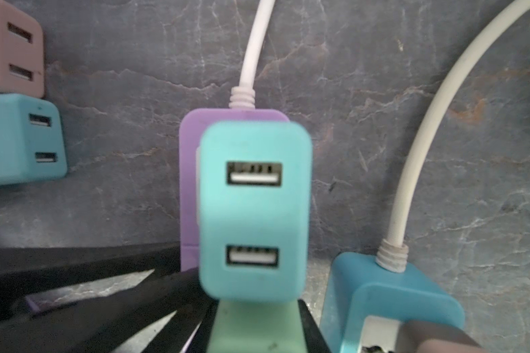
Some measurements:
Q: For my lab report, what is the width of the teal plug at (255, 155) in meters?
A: 0.025 m
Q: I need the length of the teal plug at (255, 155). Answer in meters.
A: 0.038 m
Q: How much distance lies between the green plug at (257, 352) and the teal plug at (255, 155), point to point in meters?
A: 0.044 m
